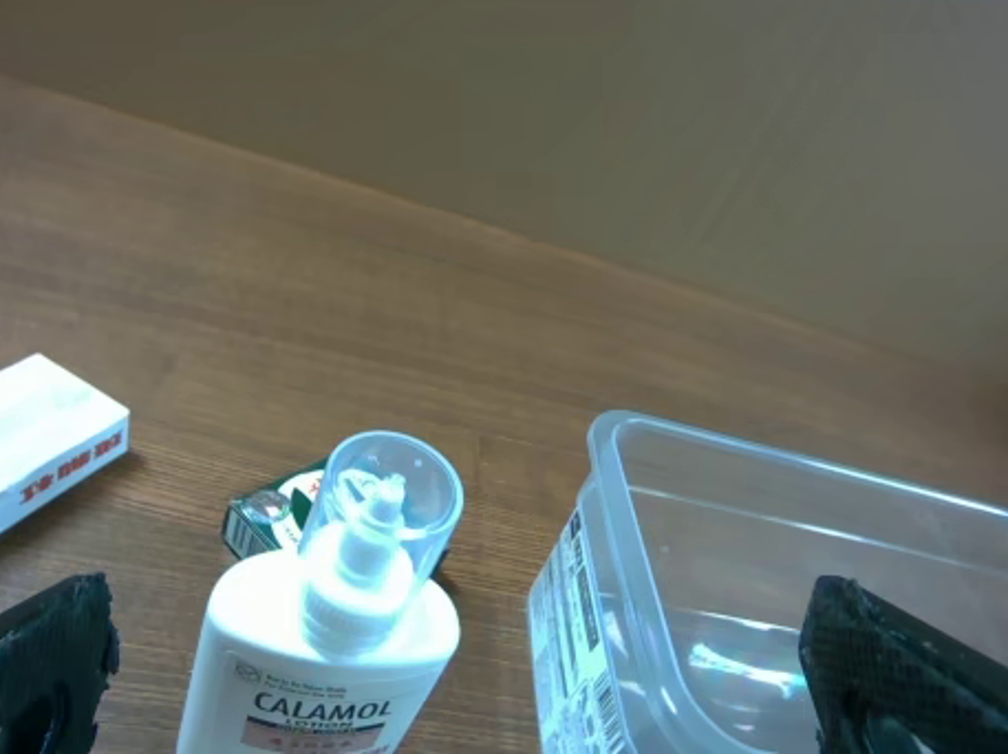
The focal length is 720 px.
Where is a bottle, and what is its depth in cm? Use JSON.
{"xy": [331, 629], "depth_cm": 15.3}
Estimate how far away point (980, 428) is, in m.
0.625
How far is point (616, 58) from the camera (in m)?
0.543
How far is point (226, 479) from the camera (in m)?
0.312
